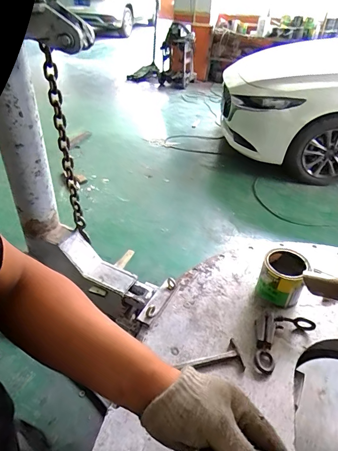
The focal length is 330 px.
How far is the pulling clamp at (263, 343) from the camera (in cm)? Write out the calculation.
Endpoints: (266, 312), (266, 375)
Physical size ≈ 20.3 cm
Size in pixels = 375 − 312 = 63 px
Distance = focal length × physical size / size in pixels = 330 × 20.3 / 63 = 106.3 cm
